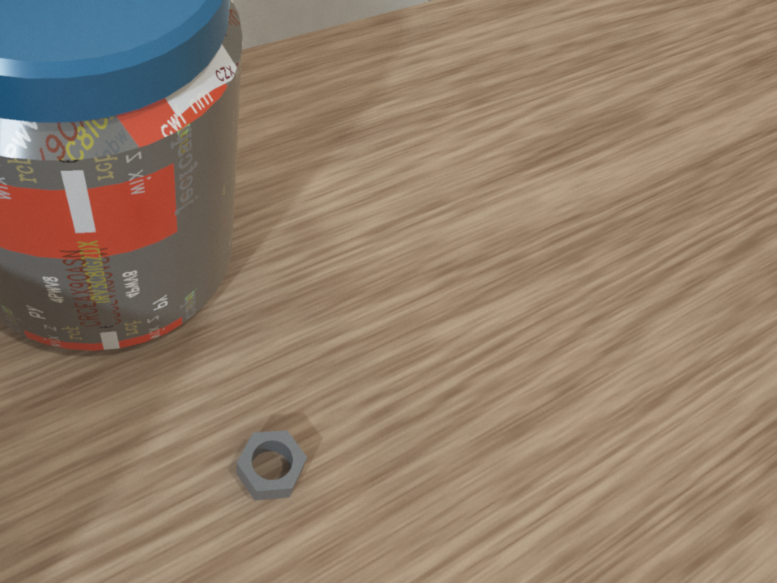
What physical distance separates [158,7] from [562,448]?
16.4 centimetres

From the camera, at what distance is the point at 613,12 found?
35.3 cm

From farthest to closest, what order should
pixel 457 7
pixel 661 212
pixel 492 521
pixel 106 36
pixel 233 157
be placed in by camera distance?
pixel 457 7
pixel 661 212
pixel 492 521
pixel 233 157
pixel 106 36

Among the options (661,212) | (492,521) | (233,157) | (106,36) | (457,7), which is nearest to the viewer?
(106,36)

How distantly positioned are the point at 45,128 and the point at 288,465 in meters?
0.110

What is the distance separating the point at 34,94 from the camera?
0.137m

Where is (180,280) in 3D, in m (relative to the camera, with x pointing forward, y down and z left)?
(0.204, -0.003, 0.055)

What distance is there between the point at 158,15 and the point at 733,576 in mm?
210

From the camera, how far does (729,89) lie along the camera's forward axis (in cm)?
34.0

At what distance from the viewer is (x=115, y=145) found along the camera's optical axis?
0.495 feet

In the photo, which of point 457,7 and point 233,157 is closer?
point 233,157

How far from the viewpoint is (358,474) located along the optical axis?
217mm

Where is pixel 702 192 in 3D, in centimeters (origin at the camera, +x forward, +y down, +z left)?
(30.3, -3.9, -12.3)

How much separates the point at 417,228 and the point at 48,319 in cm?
12.1

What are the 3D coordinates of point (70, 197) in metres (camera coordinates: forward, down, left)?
(0.158, -0.019, 0.065)

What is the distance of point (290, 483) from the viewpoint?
7.98 inches

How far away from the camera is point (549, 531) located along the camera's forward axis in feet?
0.718

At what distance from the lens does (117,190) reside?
0.161 m

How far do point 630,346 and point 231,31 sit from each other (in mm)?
162

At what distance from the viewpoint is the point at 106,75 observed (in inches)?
5.45

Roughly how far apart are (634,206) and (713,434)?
90mm

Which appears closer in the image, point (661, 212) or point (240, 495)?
point (240, 495)

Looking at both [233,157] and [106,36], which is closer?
[106,36]
